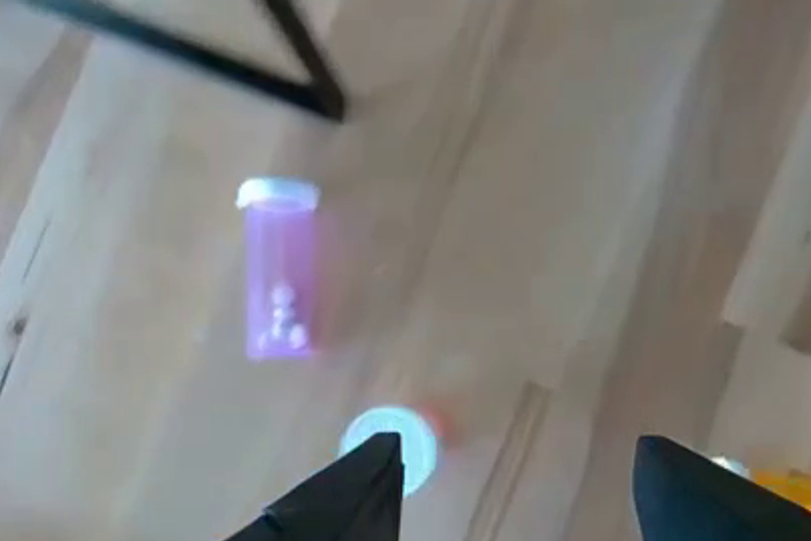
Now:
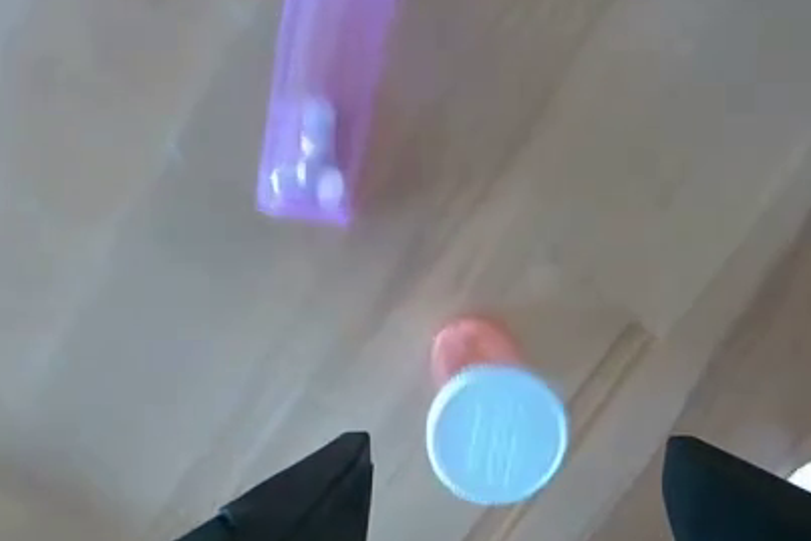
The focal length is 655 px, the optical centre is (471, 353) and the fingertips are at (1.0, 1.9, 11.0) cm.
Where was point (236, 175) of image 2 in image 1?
[237, 343]
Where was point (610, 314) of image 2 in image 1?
[510, 378]
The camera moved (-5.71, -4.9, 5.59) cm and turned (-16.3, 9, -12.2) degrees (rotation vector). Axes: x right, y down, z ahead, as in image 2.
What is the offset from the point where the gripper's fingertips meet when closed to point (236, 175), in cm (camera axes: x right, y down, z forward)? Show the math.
In image 1: (237, 343)
Lens distortion: small
Corrected for the turn = (237, 343) rotated by (16.3, -9, 12.2) degrees = (125, 74)
Shift in x = 125 - 236 = -111 px
Pixels from centre = 125 - 471 = -346 px
Depth = (focal length * move right - pixels from centre * move ahead) / shift = (655 * (-5.71) - (-346) * 5.59) / (-111) = (-3740.05 - (-1934.14)) / (-111) = -1805.91 / (-111) = 16.3 cm
Right of the camera = (x - centre x) * depth / focal length = (236 - 471) * 16.3 / 655 = -5.8 cm
Down from the camera = (y - centre y) * depth / focal length = (175 - 353) * 16.3 / 655 = -4.4 cm
From the fingertips = (right, down, depth) - fingertips = (-5.8, -4.4, 16.3) - (1.0, 1.9, 11.0) = (-6.8, -6.3, 5.3) cm
Is that point where the fingertips would close? no
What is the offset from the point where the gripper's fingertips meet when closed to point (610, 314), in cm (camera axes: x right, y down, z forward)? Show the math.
In image 1: (510, 378)
Lens distortion: small
Corrected for the turn = (510, 378) rotated by (16.3, -9, 12.2) degrees = (421, 186)
Shift in x = 421 - 610 = -189 px
Pixels from centre = 421 - 471 = -50 px
Depth = (focal length * move right - pixels from centre * move ahead) / shift = (655 * (-5.71) - (-50) * 5.59) / (-189) = (-3740.05 - (-279.5)) / (-189) = -3460.55 / (-189) = 18.3 cm
Right of the camera = (x - centre x) * depth / focal length = (610 - 471) * 18.3 / 655 = 3.9 cm
Down from the camera = (y - centre y) * depth / focal length = (314 - 353) * 18.3 / 655 = -1.1 cm
From the fingertips = (right, down, depth) - fingertips = (3.9, -1.1, 18.3) - (1.0, 1.9, 11.0) = (2.9, -3.0, 7.3) cm
Is that point where the fingertips would close? no
